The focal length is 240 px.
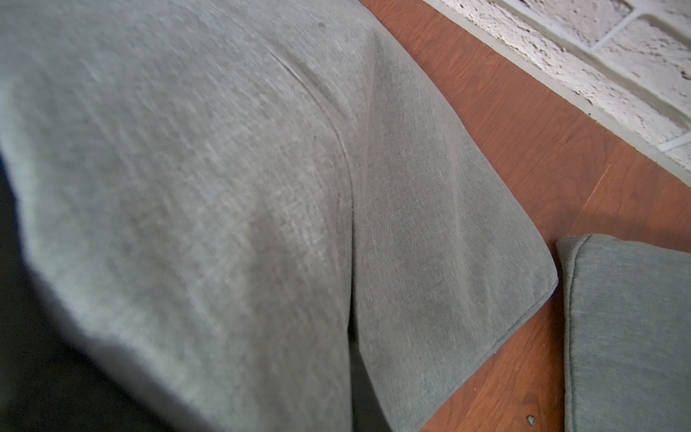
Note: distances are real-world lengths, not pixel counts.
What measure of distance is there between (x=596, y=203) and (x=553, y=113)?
0.333ft

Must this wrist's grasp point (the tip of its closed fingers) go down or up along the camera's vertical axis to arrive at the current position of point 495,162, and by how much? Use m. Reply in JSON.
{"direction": "up", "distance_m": 0.102}

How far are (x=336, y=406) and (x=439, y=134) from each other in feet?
0.74

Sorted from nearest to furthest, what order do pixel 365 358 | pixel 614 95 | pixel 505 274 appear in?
pixel 365 358, pixel 505 274, pixel 614 95

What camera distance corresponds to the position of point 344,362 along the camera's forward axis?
79mm

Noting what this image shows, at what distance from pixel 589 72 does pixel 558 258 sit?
7.08 inches

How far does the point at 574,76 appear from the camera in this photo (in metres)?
0.25

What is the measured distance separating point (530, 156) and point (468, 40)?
0.15 m

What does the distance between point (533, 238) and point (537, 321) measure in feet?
0.23

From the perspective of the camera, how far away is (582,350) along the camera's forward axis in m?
0.19

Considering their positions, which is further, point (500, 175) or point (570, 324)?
point (500, 175)

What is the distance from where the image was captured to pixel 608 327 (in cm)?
19.0

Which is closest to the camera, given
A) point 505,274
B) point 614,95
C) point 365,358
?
point 365,358

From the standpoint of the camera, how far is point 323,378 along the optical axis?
0.08m

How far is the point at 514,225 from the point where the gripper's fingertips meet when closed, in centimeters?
21.1

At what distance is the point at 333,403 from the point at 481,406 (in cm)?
22.0

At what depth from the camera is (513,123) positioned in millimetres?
268

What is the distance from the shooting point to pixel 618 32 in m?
0.22

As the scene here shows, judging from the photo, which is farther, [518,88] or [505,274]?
[518,88]

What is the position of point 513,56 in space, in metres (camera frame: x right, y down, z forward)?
(0.199, -0.166, 0.274)

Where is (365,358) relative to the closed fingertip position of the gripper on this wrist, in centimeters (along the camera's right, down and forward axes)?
(1.9, 4.7, 8.1)

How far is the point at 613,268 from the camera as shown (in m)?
0.20

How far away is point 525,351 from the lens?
0.22 meters

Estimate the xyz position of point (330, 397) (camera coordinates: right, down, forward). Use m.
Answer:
(-0.002, 0.047, 0.066)

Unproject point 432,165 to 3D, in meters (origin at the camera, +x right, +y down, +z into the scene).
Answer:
(0.084, -0.041, 0.217)
